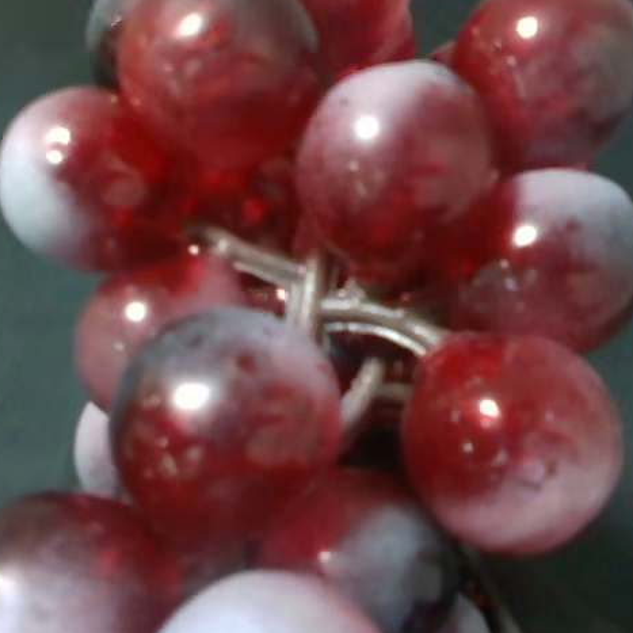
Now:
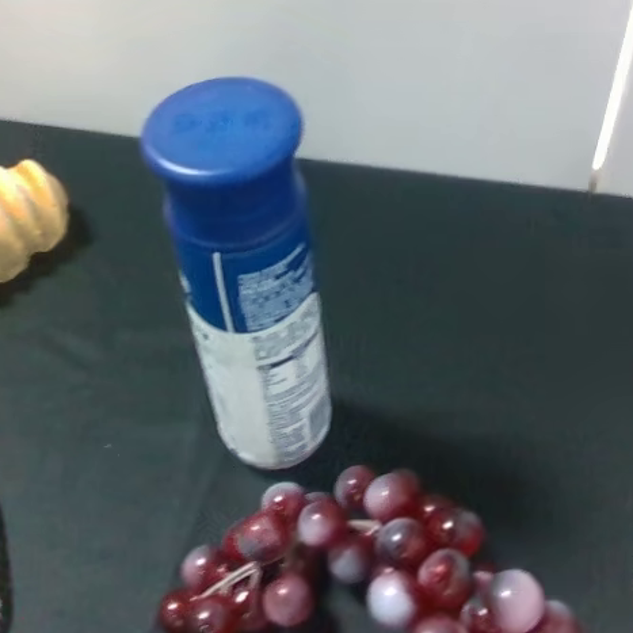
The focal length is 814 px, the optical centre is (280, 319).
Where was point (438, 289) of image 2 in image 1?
out of view
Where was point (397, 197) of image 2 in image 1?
out of view
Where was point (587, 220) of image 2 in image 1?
out of view
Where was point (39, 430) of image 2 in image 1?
out of view
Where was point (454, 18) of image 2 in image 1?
out of view
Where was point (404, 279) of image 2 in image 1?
out of view
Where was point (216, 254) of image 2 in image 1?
out of view
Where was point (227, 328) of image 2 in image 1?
out of view
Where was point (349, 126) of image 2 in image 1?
out of view
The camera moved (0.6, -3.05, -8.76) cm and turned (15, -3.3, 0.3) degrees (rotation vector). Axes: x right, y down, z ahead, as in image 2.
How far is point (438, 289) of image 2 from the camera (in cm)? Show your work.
Match in image 1: out of view, so can't triangulate
Depth by eye ≈ 43.8 cm
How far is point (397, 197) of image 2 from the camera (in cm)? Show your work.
Match in image 1: out of view, so can't triangulate
Depth by eye ≈ 48.9 cm
